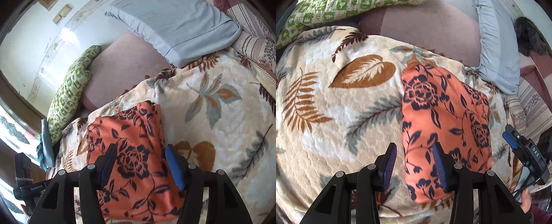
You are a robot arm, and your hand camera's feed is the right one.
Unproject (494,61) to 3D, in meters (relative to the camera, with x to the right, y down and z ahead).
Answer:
(0.359, -0.231, 0.380)

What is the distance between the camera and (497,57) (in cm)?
36.2

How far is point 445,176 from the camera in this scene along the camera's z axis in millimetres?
67

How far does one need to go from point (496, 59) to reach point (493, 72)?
6.4cm

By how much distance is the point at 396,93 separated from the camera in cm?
25.4

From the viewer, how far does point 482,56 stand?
0.405 meters

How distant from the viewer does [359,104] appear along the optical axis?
21.2 cm

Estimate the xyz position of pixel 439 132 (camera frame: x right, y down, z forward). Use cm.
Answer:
(4.3, 3.5, 18.7)

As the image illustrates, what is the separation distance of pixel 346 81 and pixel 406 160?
209 millimetres

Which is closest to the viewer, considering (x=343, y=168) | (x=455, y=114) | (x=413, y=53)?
(x=343, y=168)

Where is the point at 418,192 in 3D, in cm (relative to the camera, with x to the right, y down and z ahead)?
(0.7, 13.3, 15.3)

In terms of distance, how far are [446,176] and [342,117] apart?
20.4 cm

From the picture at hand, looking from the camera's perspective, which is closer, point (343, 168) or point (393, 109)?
point (343, 168)

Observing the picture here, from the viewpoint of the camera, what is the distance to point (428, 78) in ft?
0.701

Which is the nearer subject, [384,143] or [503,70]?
[384,143]

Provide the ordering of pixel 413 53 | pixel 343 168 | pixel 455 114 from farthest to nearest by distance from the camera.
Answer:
pixel 413 53 > pixel 455 114 > pixel 343 168

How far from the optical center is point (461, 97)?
244mm

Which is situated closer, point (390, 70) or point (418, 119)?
point (418, 119)

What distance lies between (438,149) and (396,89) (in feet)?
0.632

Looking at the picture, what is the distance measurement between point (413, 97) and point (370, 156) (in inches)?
5.27

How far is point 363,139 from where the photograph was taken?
0.190 meters

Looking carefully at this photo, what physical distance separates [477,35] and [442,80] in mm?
354

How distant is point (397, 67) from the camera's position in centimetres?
28.2
